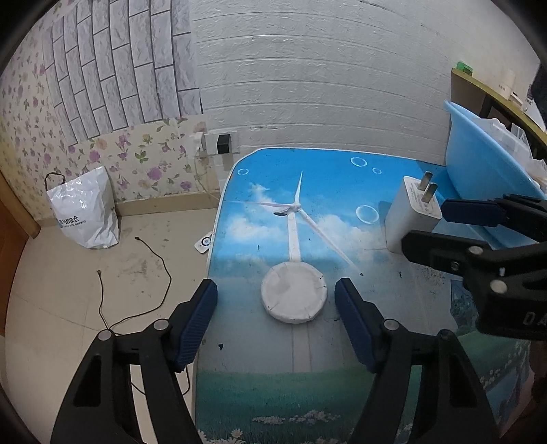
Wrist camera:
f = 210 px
<question>I'd like the distance from the camera to the surface at [293, 212].
A) 8 cm
B) 35 cm
C) 16 cm</question>
<answer>C</answer>
<question>I'd like the distance from the camera to the surface at [412, 276].
A) 13 cm
B) 6 cm</question>
<answer>A</answer>
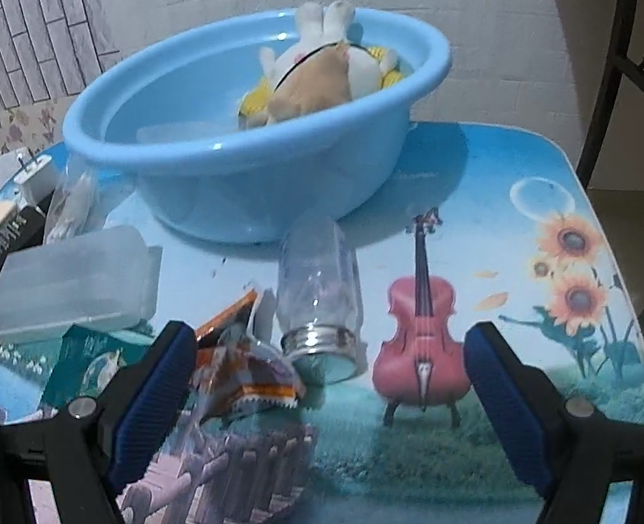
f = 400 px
<question>I'd like the distance from the camera to the surface at [535, 434].
A) 49 cm
B) 25 cm
C) 7 cm
D) 13 cm</question>
<answer>C</answer>
<question>I'd like the distance from the camera to the surface at [383, 327].
A) 14 cm
B) 19 cm
C) 10 cm
D) 27 cm</question>
<answer>B</answer>
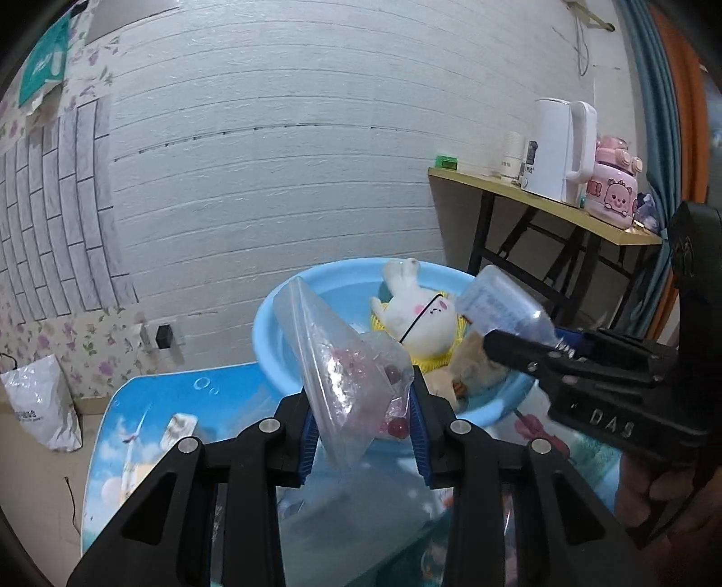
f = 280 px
<question>I'd like the distance from the camera to the surface at [188, 410].
A) 40 cm
B) 70 cm
C) 13 cm
D) 23 cm</question>
<answer>D</answer>
<question>I'd like the distance from the camera to the surface at [529, 353].
A) 5 cm
B) 12 cm
C) 8 cm
D) 19 cm</question>
<answer>B</answer>
